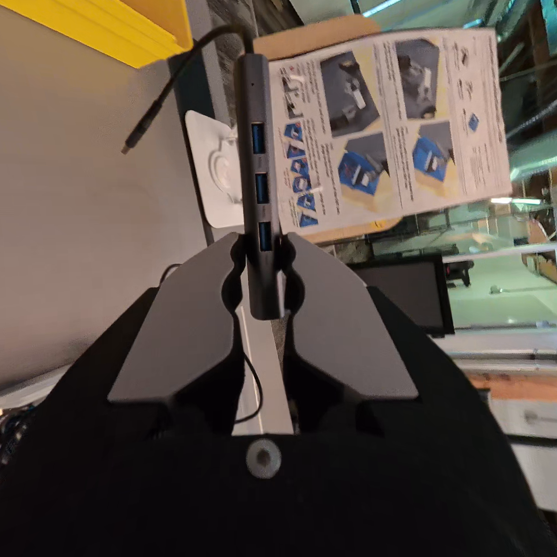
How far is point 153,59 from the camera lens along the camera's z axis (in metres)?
0.394

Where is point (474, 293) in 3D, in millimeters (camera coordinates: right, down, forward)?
(3259, 197, 5124)

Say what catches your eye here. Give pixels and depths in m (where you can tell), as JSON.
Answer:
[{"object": "plug", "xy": [134, 143]}, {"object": "grey USB hub", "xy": [256, 145], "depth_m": 0.114}, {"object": "printed instruction sheet", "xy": [392, 129], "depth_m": 0.457}, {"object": "grey table", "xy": [30, 205], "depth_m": 0.288}, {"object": "white holder", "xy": [216, 167], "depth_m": 0.570}]

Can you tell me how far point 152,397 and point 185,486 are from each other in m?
0.022

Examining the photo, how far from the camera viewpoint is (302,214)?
48.6 cm

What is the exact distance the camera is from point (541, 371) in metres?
2.566

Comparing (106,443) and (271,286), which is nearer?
(106,443)

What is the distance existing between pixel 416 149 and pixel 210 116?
40.5 centimetres

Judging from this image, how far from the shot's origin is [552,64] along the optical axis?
3494 millimetres

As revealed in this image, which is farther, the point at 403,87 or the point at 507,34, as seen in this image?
the point at 507,34

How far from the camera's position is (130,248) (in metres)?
0.391

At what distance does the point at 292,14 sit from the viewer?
381.2 cm

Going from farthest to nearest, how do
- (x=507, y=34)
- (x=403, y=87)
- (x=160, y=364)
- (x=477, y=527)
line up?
1. (x=507, y=34)
2. (x=403, y=87)
3. (x=160, y=364)
4. (x=477, y=527)

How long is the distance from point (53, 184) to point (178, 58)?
369 millimetres

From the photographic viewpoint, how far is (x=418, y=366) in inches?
2.91

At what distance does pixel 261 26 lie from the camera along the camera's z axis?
9.095 ft

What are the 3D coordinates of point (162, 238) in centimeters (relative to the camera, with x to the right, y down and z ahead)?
(-18.0, -6.4, 44.2)

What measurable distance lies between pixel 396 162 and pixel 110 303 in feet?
1.526
